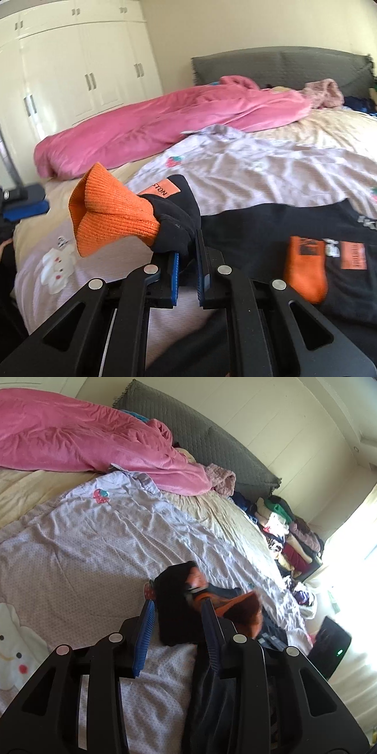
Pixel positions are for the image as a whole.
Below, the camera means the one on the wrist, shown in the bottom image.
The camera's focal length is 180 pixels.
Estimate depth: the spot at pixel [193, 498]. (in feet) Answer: 3.3
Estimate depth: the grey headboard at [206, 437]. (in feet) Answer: 5.2
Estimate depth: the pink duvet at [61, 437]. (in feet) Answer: 1.2
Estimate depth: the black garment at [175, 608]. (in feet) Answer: 0.8
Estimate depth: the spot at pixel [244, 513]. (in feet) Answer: 5.7
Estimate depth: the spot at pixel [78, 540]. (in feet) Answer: 0.9
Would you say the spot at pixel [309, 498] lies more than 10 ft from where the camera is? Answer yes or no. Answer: No.
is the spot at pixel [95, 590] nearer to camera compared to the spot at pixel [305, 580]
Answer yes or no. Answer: Yes.
